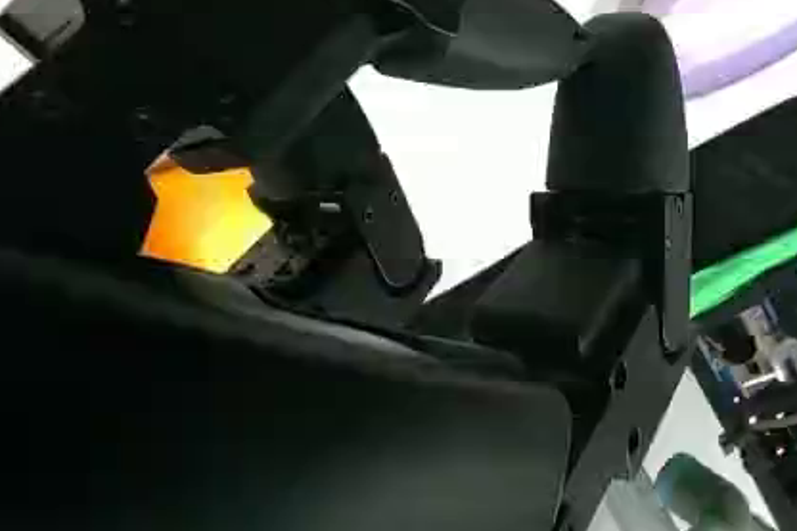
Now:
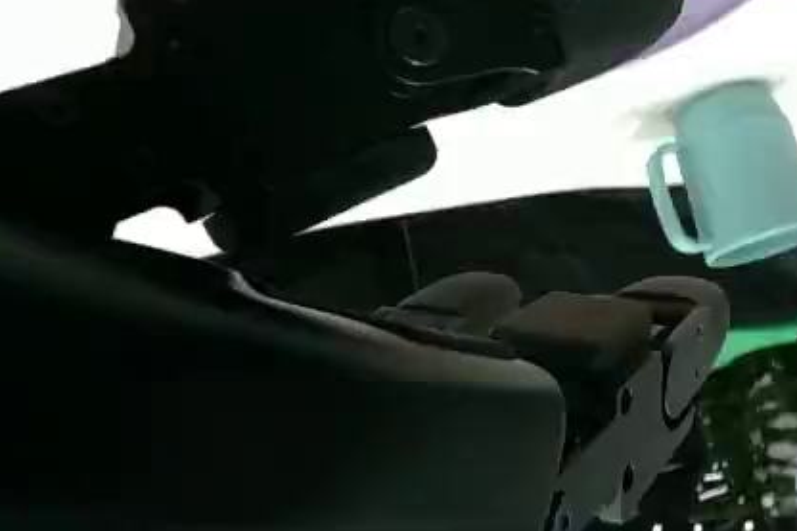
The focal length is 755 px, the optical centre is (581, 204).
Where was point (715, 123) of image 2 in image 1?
out of view
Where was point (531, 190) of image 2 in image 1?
[738, 119]
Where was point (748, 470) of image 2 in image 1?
out of view
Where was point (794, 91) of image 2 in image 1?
out of view
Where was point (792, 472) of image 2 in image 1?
out of view
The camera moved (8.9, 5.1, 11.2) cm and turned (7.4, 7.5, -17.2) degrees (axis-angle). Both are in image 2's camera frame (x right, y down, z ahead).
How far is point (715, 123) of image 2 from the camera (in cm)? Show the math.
In image 1: out of view, so can't triangulate
Estimated depth ≈ 44.4 cm
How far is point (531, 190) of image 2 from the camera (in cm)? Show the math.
In image 1: (738, 119)
Lens distortion: small
With the camera's turn undone = (738, 119) rotated by (-7.4, -7.5, 17.2) degrees = (641, 251)
Shift in x = 641 − 531 = 110 px
Pixels from centre = 641 − 581 = 60 px
Depth = (focal length × move right − pixels from centre × move ahead) ÷ shift = (755 × 8.9 − 60 × 11.2) ÷ 110 = (6719.5 − 672) ÷ 110 = 6047.5 ÷ 110 = 55.0 cm
